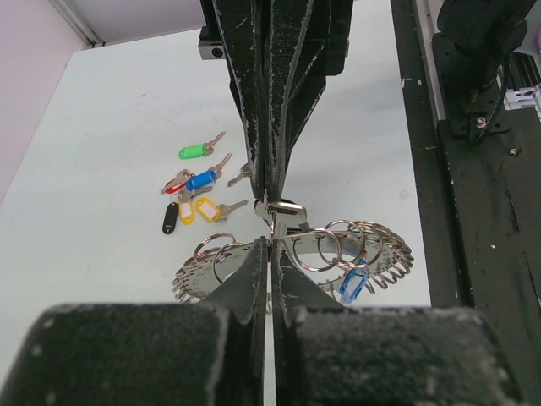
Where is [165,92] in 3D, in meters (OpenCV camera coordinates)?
(-0.204, -0.213, 0.620)

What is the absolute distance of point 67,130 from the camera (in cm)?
63.7

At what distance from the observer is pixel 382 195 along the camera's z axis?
42.9 centimetres

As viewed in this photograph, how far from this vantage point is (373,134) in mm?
473

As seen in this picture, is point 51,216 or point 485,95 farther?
point 51,216

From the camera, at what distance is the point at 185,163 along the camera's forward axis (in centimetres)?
53.1

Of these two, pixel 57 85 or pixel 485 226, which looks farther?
pixel 57 85

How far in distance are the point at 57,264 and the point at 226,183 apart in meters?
0.288

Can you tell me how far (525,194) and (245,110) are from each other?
1.307 feet

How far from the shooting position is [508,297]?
34.2 centimetres

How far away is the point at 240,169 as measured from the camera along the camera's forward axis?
499 mm

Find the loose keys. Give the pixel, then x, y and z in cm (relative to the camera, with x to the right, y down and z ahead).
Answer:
[196,190], at (-11.6, -2.2, 49.7)

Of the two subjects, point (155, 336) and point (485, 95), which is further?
point (485, 95)

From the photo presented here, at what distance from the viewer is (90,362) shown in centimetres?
3.1

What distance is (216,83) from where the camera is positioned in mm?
597

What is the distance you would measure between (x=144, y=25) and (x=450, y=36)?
2.215ft

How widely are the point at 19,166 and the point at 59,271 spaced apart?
0.886 feet

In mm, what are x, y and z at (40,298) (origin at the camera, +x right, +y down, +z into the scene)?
(-342, 136, 481)
